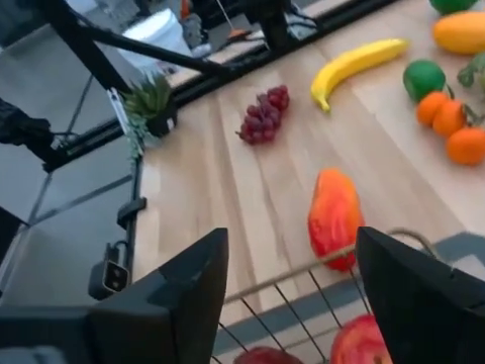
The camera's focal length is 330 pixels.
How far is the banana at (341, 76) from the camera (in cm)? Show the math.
Real size ~ 16.9 cm
Endpoints: (313, 99), (388, 39)
Size in the image = sqrt((388 - 313)**2 + (99 - 39)**2) = 96 px
Distance from the camera = focal length * real size / size in the image = 330 * 16.9 / 96 = 58.1 cm
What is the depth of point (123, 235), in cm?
58.9
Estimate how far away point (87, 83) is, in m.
3.63
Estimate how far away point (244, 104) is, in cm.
65.4
